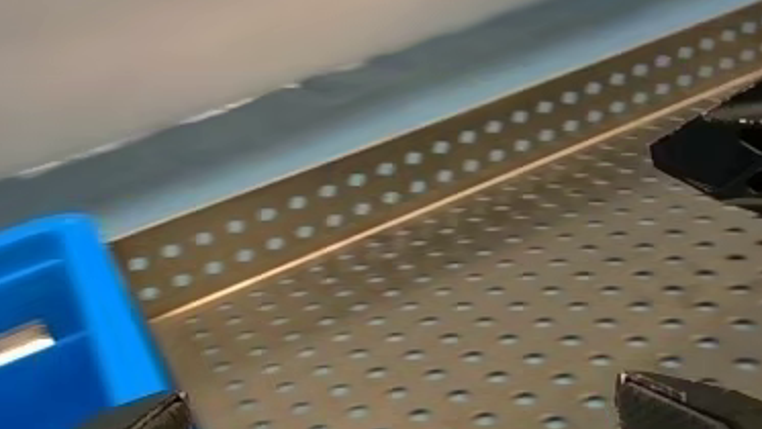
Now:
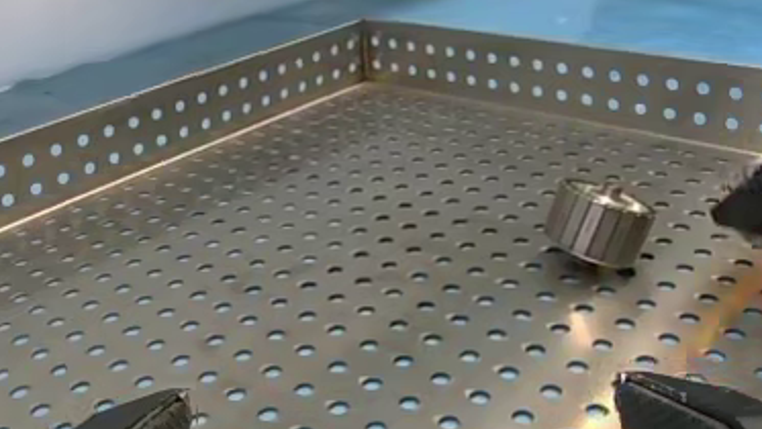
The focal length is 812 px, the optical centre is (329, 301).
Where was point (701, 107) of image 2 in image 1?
out of view
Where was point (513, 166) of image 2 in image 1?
out of view
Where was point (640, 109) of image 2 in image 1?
out of view
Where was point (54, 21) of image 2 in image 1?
out of view
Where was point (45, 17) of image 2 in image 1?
out of view
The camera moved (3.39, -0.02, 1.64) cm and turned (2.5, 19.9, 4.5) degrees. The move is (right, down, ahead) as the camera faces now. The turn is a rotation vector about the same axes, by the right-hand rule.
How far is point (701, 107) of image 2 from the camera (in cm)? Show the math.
Same point in image 1: out of view, so can't triangulate
Estimated depth ~ 40.7 cm
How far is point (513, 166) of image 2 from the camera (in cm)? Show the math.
Same point in image 1: out of view, so can't triangulate
Estimated depth ~ 43.3 cm
